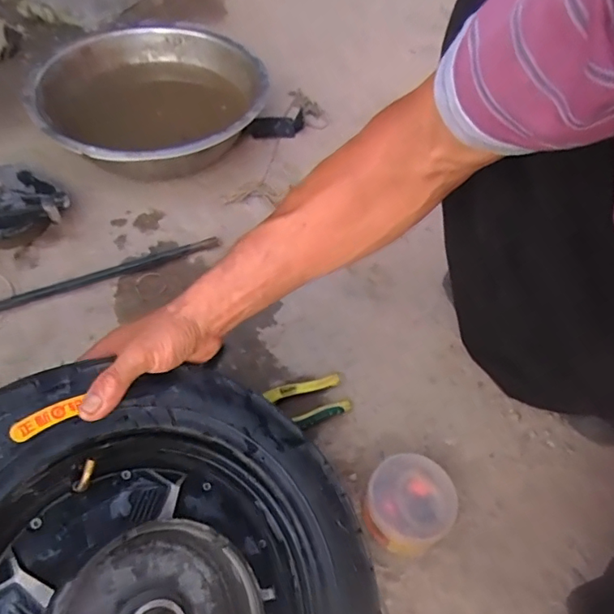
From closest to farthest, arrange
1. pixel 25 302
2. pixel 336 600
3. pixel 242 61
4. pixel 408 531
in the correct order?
pixel 336 600
pixel 408 531
pixel 25 302
pixel 242 61

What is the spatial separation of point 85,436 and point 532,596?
450 millimetres

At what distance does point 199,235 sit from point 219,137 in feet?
0.484

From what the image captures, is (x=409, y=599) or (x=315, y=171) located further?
(x=409, y=599)

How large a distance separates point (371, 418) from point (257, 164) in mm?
486

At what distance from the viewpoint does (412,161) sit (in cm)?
37.7

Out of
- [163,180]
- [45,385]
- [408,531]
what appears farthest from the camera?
[163,180]

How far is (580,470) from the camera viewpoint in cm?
56.3

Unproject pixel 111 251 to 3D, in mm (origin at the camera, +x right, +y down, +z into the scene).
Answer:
(-289, -83, 715)

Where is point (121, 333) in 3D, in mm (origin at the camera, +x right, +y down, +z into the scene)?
(-160, 23, 416)

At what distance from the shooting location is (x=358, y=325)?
65.8cm

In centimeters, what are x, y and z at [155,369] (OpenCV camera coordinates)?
(-12.3, 5.0, 39.2)

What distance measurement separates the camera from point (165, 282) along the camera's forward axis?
0.689 meters

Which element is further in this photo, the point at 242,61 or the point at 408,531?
the point at 242,61

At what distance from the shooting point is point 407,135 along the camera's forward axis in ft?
1.195

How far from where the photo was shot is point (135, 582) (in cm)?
34.4

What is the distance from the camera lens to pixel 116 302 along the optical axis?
0.662 m

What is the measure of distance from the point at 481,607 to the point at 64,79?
38.85 inches

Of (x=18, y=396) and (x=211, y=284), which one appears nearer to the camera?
(x=18, y=396)

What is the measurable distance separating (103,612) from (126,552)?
38mm

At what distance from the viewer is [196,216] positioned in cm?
75.8

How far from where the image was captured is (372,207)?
15.58 inches

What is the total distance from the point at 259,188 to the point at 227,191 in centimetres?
5.3
